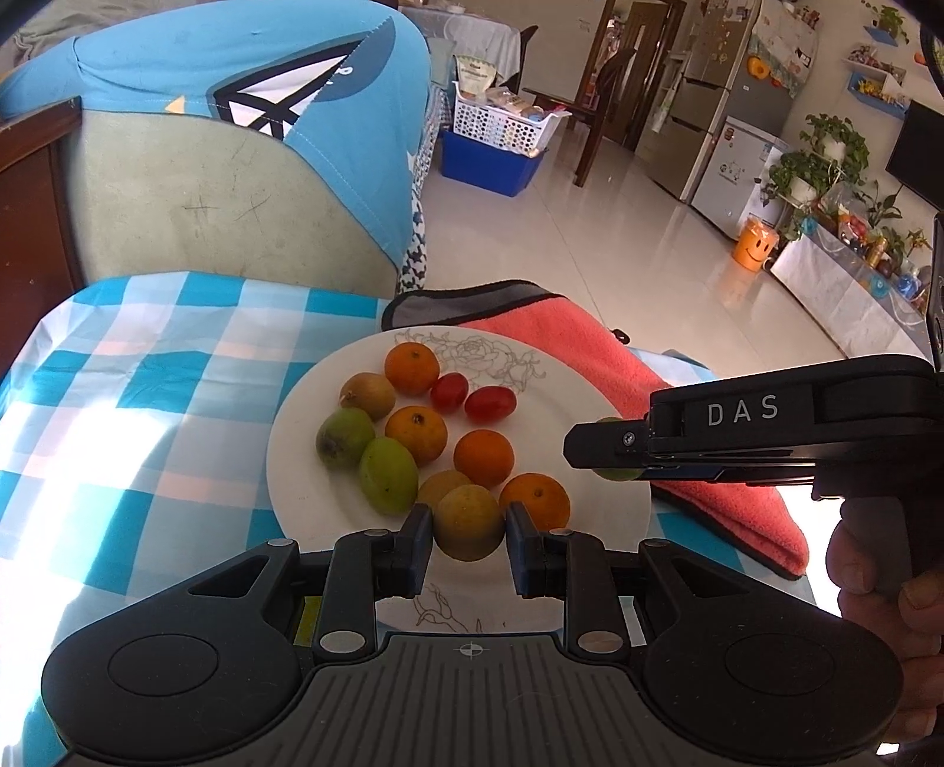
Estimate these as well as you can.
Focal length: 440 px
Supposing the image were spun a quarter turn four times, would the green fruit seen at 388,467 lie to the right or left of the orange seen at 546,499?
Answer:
left
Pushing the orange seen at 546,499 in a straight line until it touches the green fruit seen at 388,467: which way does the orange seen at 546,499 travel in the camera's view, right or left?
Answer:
left
